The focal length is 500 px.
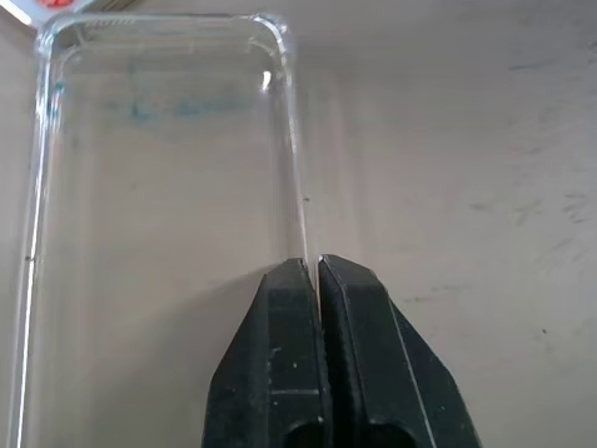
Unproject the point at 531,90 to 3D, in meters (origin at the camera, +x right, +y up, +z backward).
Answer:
(0.056, 0.032, -0.125)

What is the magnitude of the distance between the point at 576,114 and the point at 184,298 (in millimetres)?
102

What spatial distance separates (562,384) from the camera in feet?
0.325

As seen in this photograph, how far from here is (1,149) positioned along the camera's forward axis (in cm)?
10.8

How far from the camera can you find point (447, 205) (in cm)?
11.3

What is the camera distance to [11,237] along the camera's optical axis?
0.332ft

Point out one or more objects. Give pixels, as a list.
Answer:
- clear plastic phone case (162, 255)

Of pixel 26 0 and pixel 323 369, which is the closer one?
pixel 323 369

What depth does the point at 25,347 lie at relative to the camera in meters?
0.093

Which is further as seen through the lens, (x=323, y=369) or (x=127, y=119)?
(x=127, y=119)

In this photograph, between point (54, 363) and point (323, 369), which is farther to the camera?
point (54, 363)

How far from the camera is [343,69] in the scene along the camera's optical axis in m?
0.122

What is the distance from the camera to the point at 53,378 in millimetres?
92

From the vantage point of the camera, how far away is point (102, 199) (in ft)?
0.348

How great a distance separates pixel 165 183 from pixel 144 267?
2.0 cm

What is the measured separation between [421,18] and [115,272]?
0.097 m

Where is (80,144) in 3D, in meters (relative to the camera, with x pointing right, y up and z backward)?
(-0.048, 0.018, -0.108)
